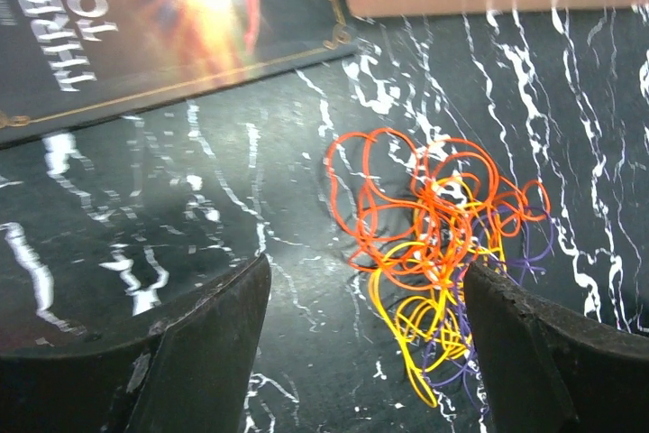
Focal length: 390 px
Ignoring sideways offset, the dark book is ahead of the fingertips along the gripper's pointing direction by 11 cm.
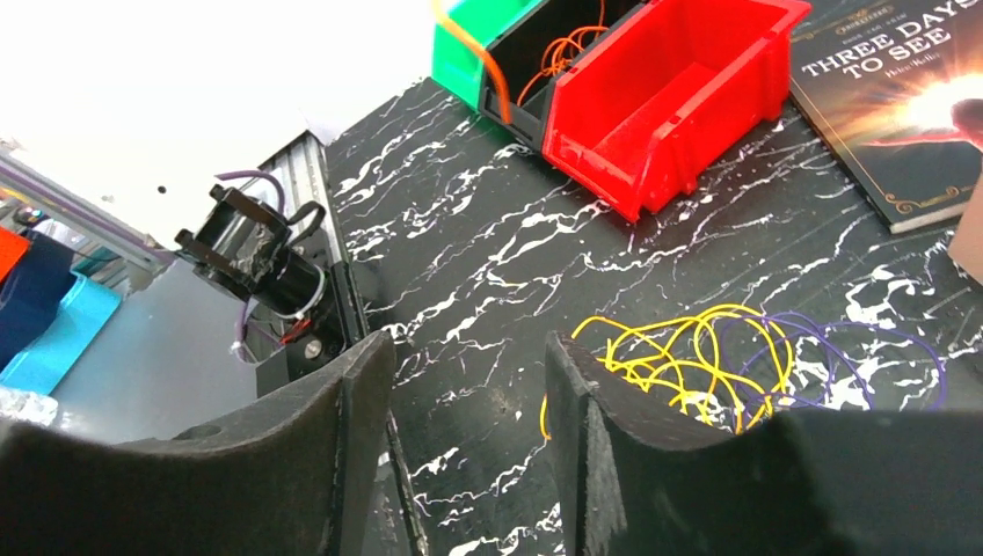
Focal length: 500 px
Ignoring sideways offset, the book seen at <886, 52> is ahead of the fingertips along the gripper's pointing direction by 29 cm.
